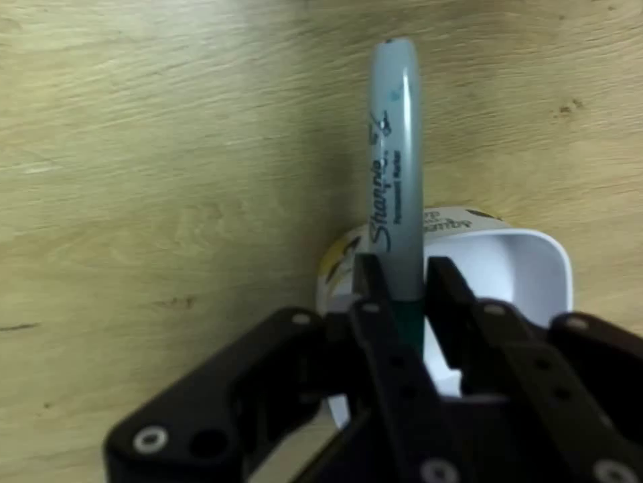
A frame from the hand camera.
Camera-to-marker seen at x=397, y=168 range? Answer in centimeters. Just the number. 16.5
Say the depth of pixel x=523, y=292. Answer in centimeters. Just the number. 39.7
Please tell me the depth of pixel x=505, y=294 as seen from the camera. Answer in centimeters. Just the number. 41.3
Depth estimate for pixel x=301, y=270, please. Answer in centimeters. Just the number. 36.2
